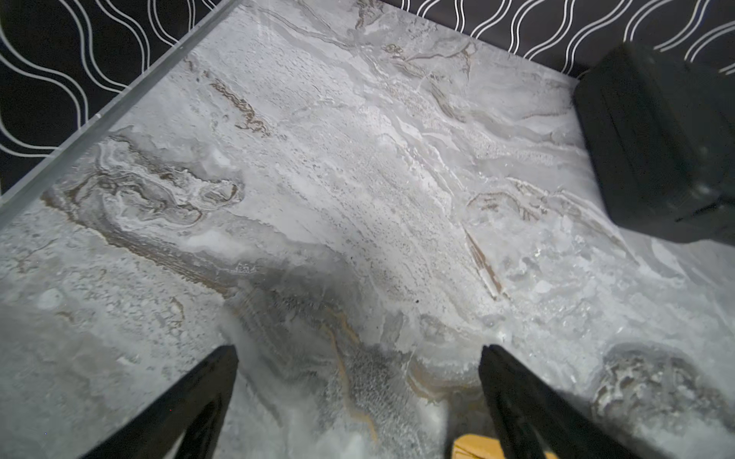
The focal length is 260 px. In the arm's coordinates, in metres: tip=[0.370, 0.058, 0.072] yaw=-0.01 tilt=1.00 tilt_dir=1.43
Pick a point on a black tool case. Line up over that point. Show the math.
Black tool case: pixel (654, 104)
Spot straight below the gripper: (341, 366)
Error right in the picture ≈ 0.263 m
Error up in the picture ≈ 0.190 m
Picture right, in the arm's axes = (cos(yaw), sin(yaw)) = (cos(-0.01), sin(-0.01)) = (1.000, -0.010)
Picture up, in the arm's axes = (-sin(yaw), cos(yaw)) = (0.010, 1.000)
Move = error right * picture right + error up * picture up = 0.263 * (1.000, -0.010) + 0.190 * (0.010, 1.000) = (0.265, 0.187) m
New position = tip + move = (0.370, 0.058) + (0.265, 0.187) = (0.635, 0.245) m
Distance to move = sqrt(0.265^2 + 0.187^2) = 0.324 m
Lined up before the move (within 0.02 m)? 0.324 >= 0.02, so no
